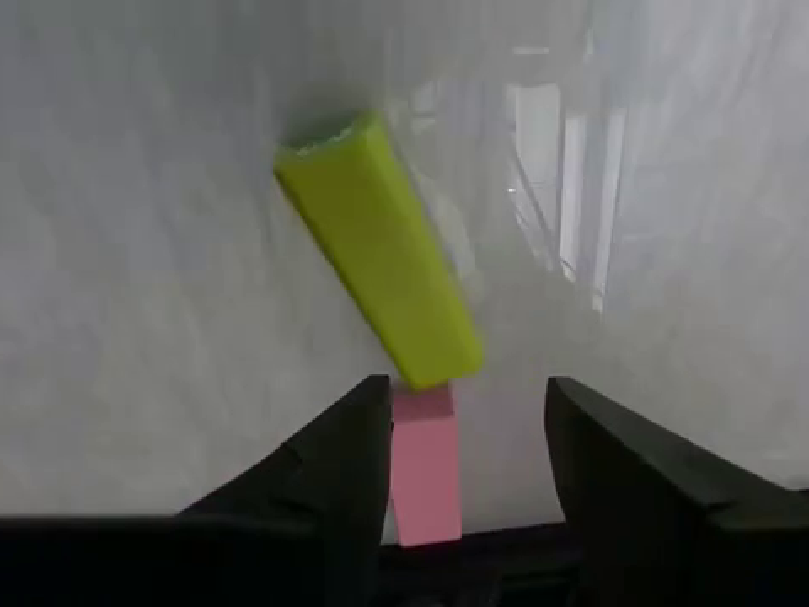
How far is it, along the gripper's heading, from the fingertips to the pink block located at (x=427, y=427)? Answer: Something like 43 millimetres.
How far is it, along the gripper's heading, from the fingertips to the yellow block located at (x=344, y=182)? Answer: Something like 22 millimetres.
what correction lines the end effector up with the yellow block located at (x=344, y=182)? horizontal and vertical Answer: Adjust 26 millimetres left and 39 millimetres up.
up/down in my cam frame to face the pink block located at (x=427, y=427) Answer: Go down.
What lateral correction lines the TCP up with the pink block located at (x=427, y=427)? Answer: Roughly 8 millimetres left for the pink block located at (x=427, y=427).
